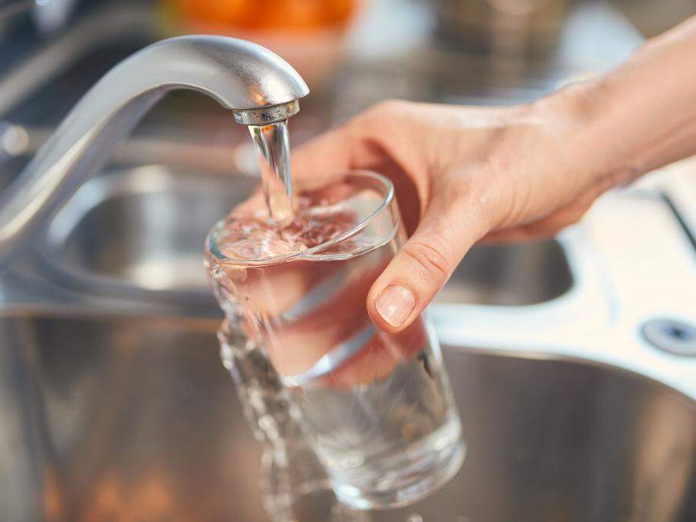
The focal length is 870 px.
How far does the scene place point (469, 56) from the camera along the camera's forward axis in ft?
4.12

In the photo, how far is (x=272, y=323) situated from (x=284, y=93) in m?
0.12

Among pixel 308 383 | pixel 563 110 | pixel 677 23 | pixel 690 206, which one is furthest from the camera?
pixel 677 23

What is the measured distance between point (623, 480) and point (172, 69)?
0.41m

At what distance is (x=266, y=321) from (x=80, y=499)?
0.31 meters

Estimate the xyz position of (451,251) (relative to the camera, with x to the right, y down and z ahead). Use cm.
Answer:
(6, -1, 47)

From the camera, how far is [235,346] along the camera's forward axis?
0.53 metres

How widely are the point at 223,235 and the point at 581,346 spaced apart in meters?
0.28

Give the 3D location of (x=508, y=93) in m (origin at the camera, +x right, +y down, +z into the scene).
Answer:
(0.21, -0.21, 1.11)

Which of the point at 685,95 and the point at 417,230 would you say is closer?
the point at 417,230

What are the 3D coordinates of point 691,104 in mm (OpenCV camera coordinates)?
(241, -110, 607)

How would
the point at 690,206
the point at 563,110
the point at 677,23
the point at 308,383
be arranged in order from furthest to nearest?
1. the point at 677,23
2. the point at 690,206
3. the point at 563,110
4. the point at 308,383

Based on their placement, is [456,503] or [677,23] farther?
[677,23]

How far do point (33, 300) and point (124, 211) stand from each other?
260 millimetres

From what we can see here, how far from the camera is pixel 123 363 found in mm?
668

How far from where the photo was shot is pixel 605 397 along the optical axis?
0.60 metres

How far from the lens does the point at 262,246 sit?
453mm

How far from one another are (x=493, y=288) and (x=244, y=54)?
1.74 feet

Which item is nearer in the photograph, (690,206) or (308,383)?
(308,383)

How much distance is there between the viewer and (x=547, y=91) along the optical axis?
1.11 metres

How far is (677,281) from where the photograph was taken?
0.69 m

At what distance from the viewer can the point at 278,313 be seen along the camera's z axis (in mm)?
451

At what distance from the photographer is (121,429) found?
68 centimetres
